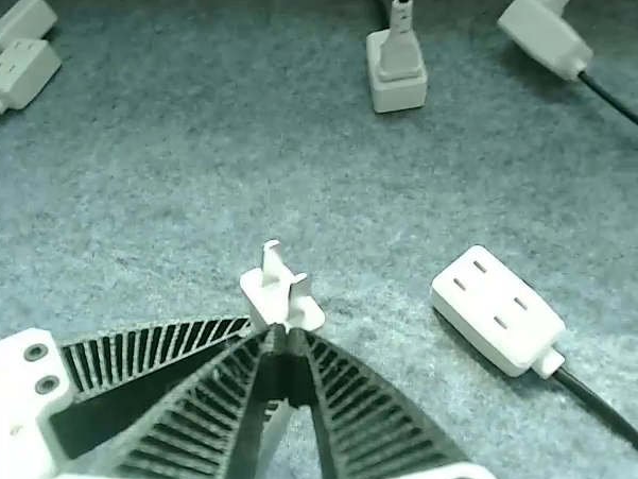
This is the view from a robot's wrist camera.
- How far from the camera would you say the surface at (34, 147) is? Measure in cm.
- It's roughly 31.3 cm from the lens.
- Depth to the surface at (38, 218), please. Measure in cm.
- It's about 28.1 cm away.
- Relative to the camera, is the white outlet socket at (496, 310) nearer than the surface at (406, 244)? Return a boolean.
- true
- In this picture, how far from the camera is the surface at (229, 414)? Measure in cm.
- Somewhere near 8.9 cm.
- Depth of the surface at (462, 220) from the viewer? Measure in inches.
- Depth: 9.4 in.
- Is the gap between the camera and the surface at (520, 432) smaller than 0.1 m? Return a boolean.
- false
